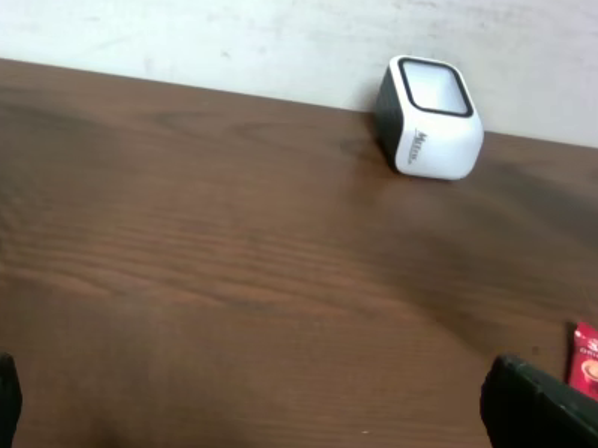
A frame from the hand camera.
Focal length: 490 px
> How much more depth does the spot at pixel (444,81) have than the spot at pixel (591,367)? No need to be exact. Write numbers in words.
One hundred eighty-three millimetres.
